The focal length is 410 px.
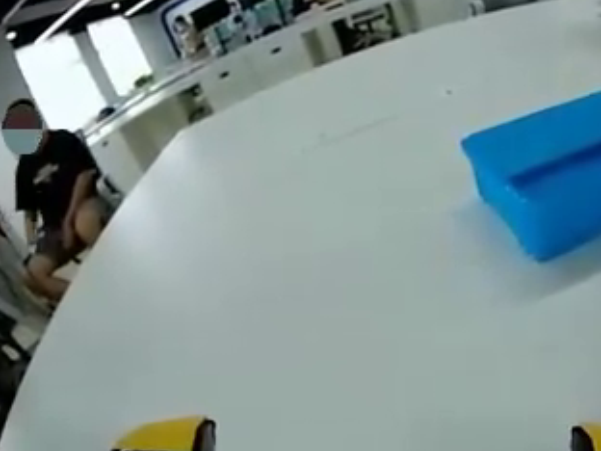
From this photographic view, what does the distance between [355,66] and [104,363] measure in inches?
32.04

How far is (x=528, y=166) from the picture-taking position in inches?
12.43

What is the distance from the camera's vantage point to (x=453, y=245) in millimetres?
300

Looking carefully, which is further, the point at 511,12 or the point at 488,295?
the point at 511,12

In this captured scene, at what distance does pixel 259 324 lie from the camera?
332mm

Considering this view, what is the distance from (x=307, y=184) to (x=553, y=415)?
38.5 cm

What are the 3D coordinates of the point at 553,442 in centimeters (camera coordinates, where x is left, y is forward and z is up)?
(-12.0, 15.2, -11.1)

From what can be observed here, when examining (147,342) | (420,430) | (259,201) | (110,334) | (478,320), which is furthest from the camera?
(259,201)

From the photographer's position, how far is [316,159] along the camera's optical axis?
54.8cm

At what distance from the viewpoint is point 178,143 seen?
1.048 metres

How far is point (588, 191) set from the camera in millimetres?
209

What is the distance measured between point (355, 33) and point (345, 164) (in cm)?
438.4

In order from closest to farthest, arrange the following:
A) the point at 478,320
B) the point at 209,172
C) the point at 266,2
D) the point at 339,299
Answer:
1. the point at 478,320
2. the point at 339,299
3. the point at 209,172
4. the point at 266,2

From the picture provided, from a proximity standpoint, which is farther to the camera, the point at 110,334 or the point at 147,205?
the point at 147,205

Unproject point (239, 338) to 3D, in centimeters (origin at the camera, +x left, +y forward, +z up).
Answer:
(5.3, 32.9, -9.2)

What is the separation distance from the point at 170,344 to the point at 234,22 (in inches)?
196.09

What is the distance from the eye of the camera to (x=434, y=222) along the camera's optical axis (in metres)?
0.332

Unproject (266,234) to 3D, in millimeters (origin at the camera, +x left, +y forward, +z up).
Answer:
(37, 445, -9)

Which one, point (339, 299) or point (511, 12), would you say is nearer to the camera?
point (339, 299)

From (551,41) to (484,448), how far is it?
719 mm

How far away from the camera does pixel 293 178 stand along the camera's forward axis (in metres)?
0.529

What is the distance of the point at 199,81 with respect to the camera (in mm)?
2599

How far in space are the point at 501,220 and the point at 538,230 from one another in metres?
0.072
